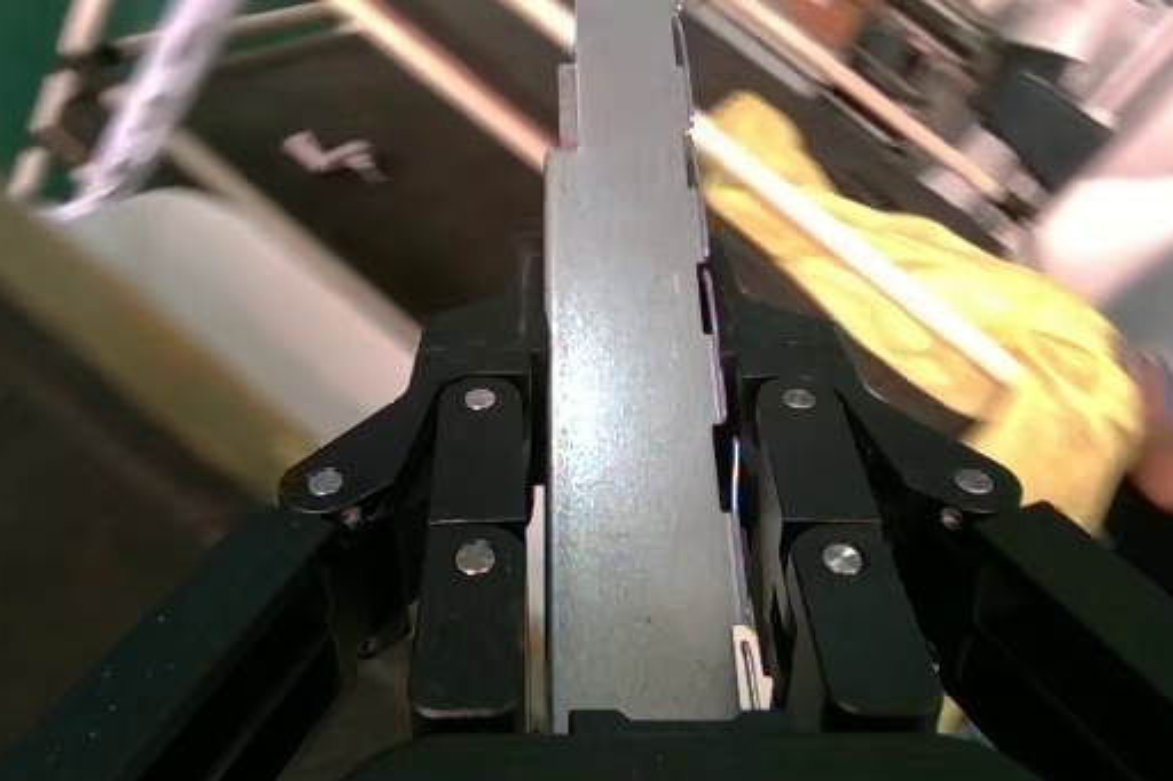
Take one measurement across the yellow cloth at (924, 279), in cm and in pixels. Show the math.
Physical size: about 53.6 cm
Edge pixels: (729, 99), (1126, 466)
Size in the image = sqrt((1126 - 729)^2 + (466 - 99)^2) = 541 px
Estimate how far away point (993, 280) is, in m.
0.957
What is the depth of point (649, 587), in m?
0.118
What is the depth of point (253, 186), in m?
1.263
